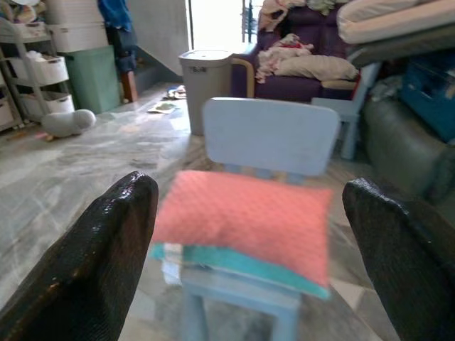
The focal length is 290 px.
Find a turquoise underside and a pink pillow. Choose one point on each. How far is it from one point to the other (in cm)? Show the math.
Turquoise underside: pixel (223, 258), depth ≈ 68.2 cm
Pink pillow: pixel (272, 222), depth ≈ 63.4 cm
Gap across the image ≈ 14.4 cm
Depth gap = 68.2 − 63.4 = 4.8 cm
Straight-line distance = √(gap across the image² + depth gap²) = √(14.4² + 4.8²) = 15.2 cm
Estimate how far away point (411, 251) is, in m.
0.07
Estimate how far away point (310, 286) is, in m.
0.63
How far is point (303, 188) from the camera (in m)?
0.73
